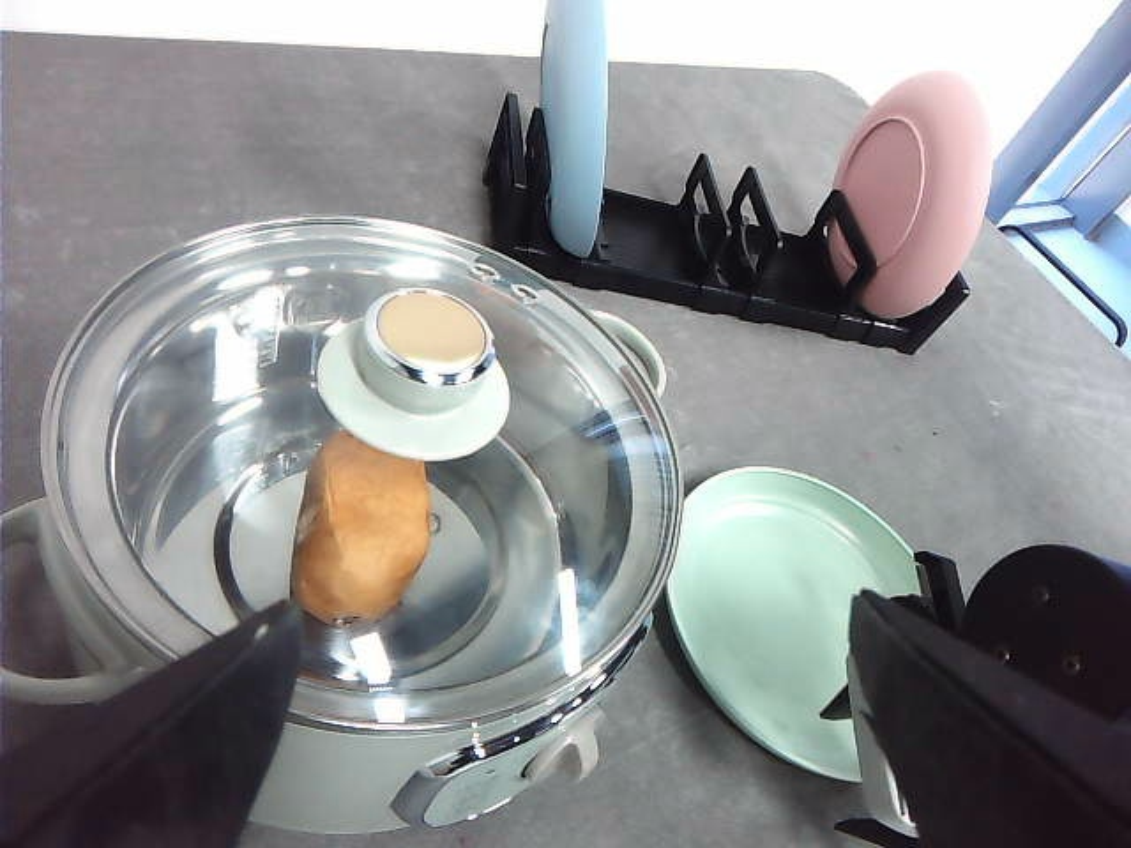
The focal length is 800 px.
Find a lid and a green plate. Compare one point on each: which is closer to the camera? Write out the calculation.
Lid: pixel (186, 416), depth ≈ 35.4 cm
Green plate: pixel (780, 548), depth ≈ 54.4 cm
Comparison: 35.4 < 54.4
Answer: lid
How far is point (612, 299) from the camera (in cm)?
65.5
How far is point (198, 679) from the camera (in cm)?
9.7
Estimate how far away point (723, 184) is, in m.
0.83
